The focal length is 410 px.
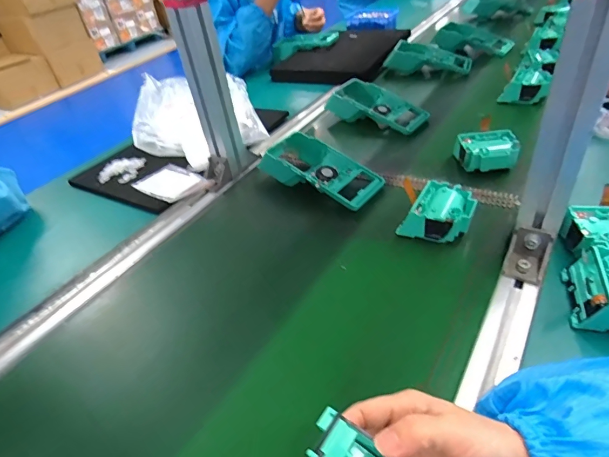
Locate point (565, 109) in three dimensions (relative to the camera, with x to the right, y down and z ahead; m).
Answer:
(0.225, -0.102, 0.351)

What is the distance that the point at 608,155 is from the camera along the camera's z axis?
57.8 cm

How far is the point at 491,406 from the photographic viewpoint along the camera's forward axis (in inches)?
11.58

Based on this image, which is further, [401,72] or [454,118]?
[401,72]

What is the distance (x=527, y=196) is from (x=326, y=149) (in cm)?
30.0

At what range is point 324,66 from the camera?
3.292ft

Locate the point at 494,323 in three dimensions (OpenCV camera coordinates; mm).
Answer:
(179, 90, 384)

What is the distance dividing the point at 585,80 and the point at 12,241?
78.3 centimetres

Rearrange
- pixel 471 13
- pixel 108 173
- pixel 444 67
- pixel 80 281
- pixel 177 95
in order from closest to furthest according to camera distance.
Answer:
pixel 80 281 < pixel 108 173 < pixel 177 95 < pixel 444 67 < pixel 471 13

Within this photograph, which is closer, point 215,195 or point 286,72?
point 215,195

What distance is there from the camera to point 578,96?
0.341m

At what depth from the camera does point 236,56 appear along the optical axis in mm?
1025

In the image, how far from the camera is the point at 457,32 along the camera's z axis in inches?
39.60

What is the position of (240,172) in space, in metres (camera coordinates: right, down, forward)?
(-0.105, -0.092, 0.664)

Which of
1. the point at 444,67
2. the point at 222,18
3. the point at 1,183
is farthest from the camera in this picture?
the point at 222,18

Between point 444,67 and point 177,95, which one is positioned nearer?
point 177,95

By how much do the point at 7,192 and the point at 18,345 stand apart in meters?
0.285

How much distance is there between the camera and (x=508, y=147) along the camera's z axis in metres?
0.565

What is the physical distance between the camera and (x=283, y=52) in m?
1.124

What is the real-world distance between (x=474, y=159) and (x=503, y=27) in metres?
1.106

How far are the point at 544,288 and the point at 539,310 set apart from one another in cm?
3.1

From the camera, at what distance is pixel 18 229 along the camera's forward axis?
655 mm

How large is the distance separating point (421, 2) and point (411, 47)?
1.119 meters
